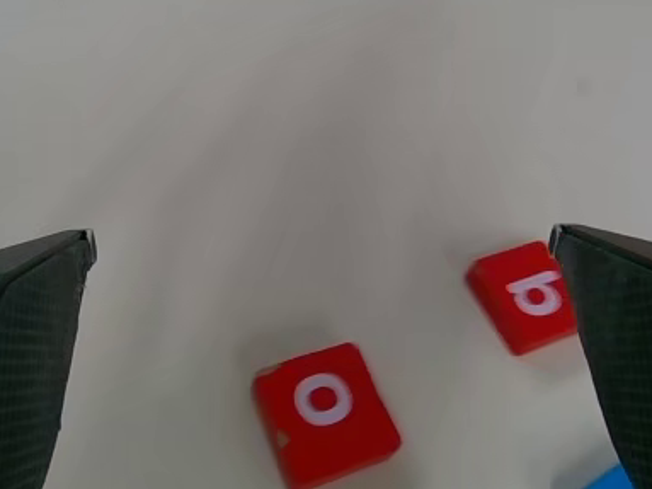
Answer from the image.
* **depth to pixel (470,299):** 9 inches
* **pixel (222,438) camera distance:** 7 inches
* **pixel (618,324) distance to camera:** 3 inches
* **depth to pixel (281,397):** 7 inches
